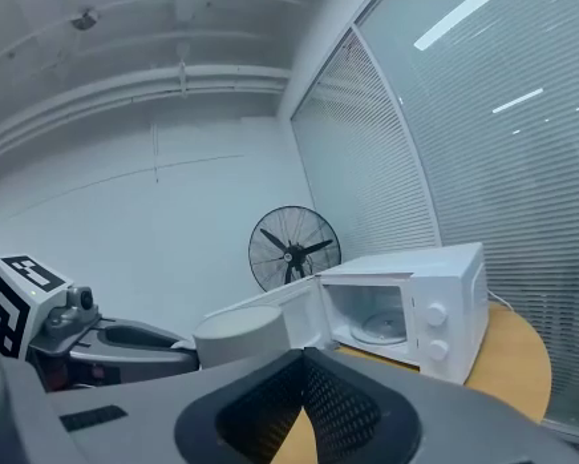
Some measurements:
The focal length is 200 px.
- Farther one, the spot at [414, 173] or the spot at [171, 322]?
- The spot at [171, 322].
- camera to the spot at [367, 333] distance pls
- 0.54 metres.
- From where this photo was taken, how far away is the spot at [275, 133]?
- 2.08 metres.
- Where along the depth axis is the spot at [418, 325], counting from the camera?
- 0.33 metres.
